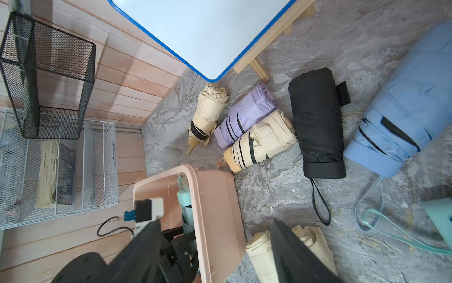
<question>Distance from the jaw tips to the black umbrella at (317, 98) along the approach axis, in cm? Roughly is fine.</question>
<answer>18</answer>
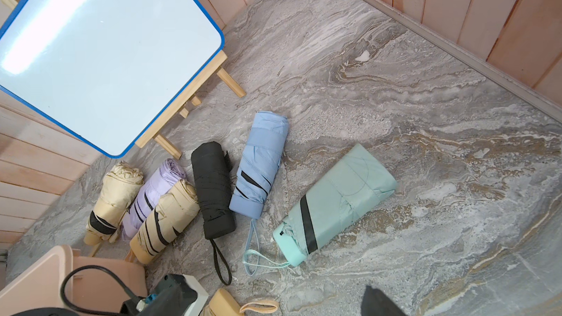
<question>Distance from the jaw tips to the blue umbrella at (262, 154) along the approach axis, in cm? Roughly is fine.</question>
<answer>27</answer>
